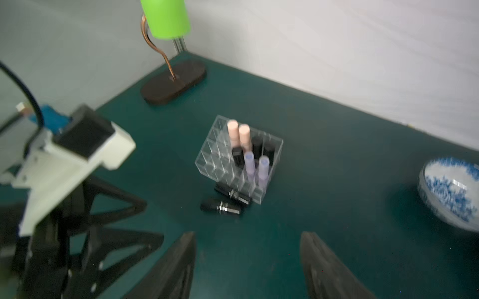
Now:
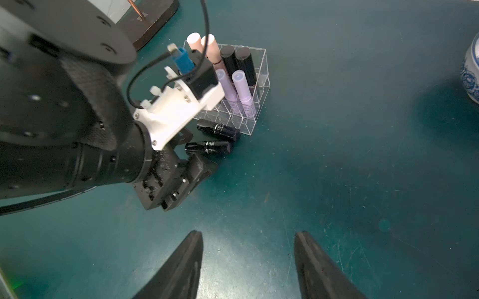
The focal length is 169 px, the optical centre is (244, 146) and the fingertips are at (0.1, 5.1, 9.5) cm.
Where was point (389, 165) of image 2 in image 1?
[372, 251]
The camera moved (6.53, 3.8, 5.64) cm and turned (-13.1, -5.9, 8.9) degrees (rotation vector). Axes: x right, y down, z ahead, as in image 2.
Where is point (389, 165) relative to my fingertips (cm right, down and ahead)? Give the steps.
In image 1: (372, 251)
Lens distortion: small, but non-square pixels can throw off triangulation
Depth by eye: about 22.3 cm
Right of the camera: about 19.3 cm
Down from the camera: about 2.5 cm
Offset = (right, down, depth) - fingertips = (19.3, 2.5, 22.3) - (0.1, 5.1, 9.5) = (19.2, -2.6, 12.8) cm
Between the fingers? no
